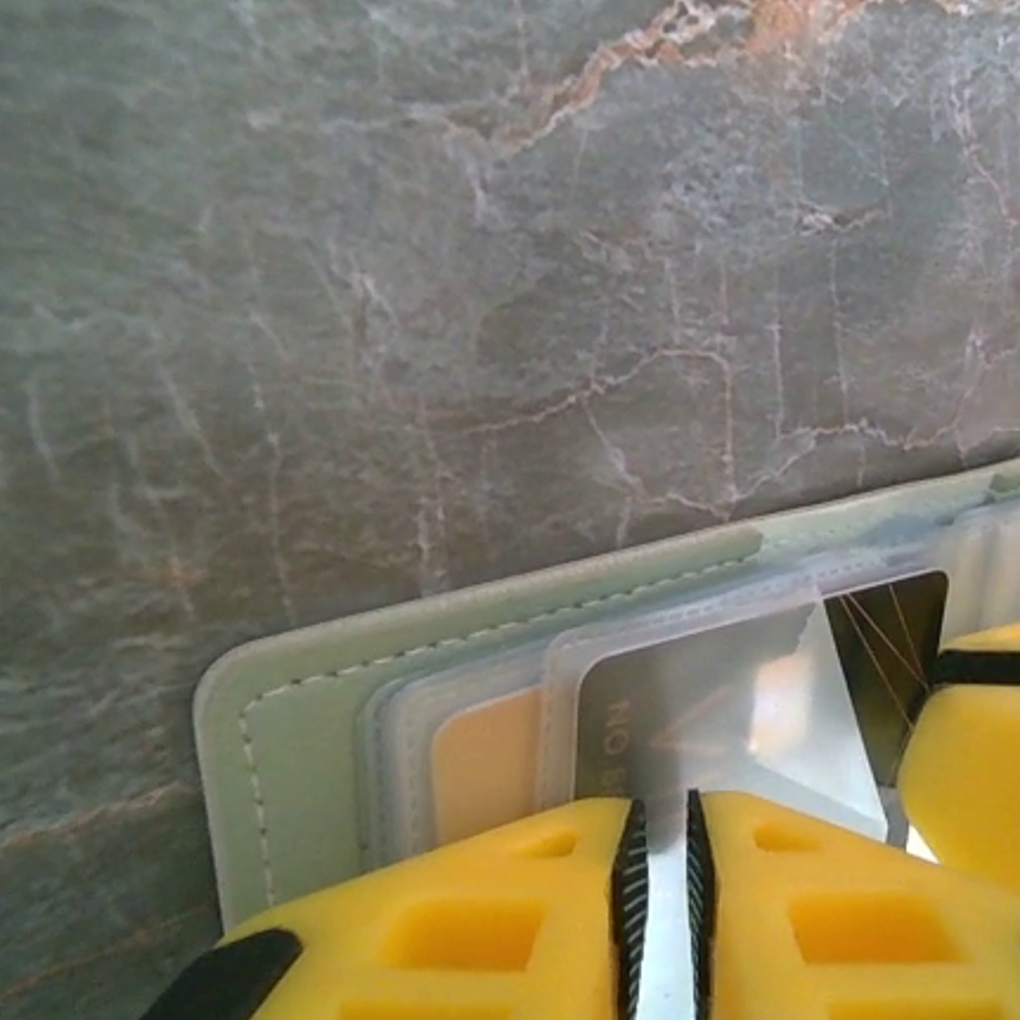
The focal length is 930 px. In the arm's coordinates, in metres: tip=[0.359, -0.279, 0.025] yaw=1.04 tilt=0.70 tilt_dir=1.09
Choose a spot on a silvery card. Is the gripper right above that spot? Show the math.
Silvery card: pixel (708, 687)
Where the gripper would land: (618, 796)
Error right in the picture ≈ 0.014 m
Error up in the picture ≈ 0.008 m
Picture right, in the arm's axes = (cos(yaw), sin(yaw)) = (cos(1.04), sin(1.04)) = (0.506, 0.862)
Picture up, in the arm's axes = (-sin(yaw), cos(yaw)) = (-0.862, 0.506)
Move = error right · picture right + error up · picture up = 0.014 · (0.506, 0.862) + 0.008 · (-0.862, 0.506) = (0.000, 0.016) m
New position = tip + move = (0.359, -0.279) + (0.000, 0.016) = (0.359, -0.263) m
Distance to move = √(0.000² + 0.016²) = 0.016 m
Lined up (within 0.02 m)? 0.016 < 0.02, so yes
